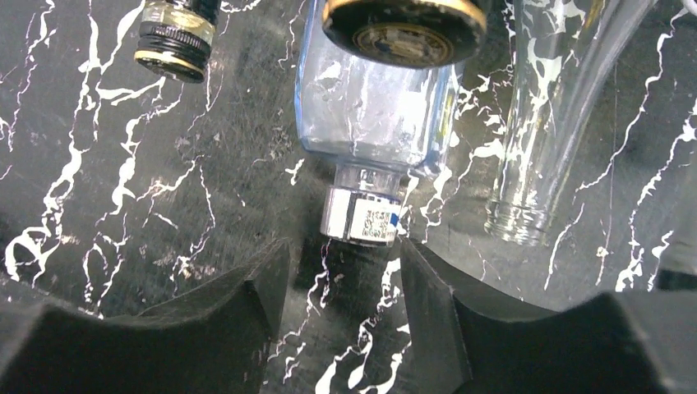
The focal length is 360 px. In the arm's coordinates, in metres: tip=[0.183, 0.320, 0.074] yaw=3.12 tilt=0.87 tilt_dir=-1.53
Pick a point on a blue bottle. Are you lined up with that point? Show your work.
Blue bottle: at (373, 107)
Where the gripper would land if lowered vertically: (344, 246)
Error right in the image ≈ 0.012 m
Error up in the image ≈ 0.054 m
Image right, in the arm's axes = (cos(yaw), sin(yaw)) = (cos(3.12), sin(3.12)) = (-1.000, 0.022)
Image up, in the arm's axes = (-sin(yaw), cos(yaw)) = (-0.022, -1.000)
Move = error right × image right + error up × image up = 0.012 × (-1.000, 0.022) + 0.054 × (-0.022, -1.000) = (-0.013, -0.054) m
Target = tip + move = (0.183, 0.320) + (-0.013, -0.054) = (0.170, 0.266) m
Distance to move = √((-0.013)² + (-0.054)²) = 0.056 m
Lined up (within 0.02 m)? 0.056 ≥ 0.02, so no
